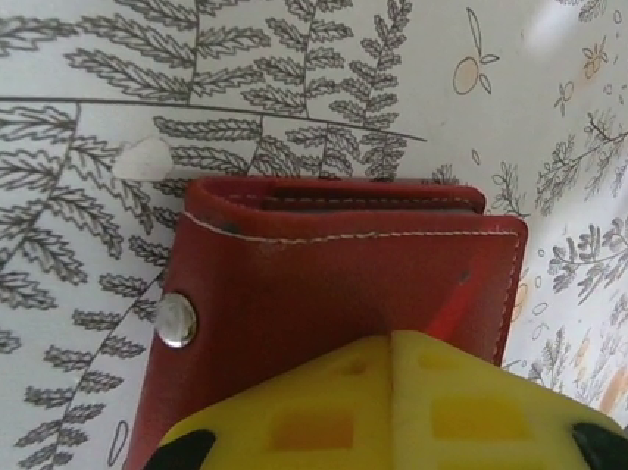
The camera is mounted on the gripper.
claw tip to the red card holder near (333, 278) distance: 2.4 centimetres
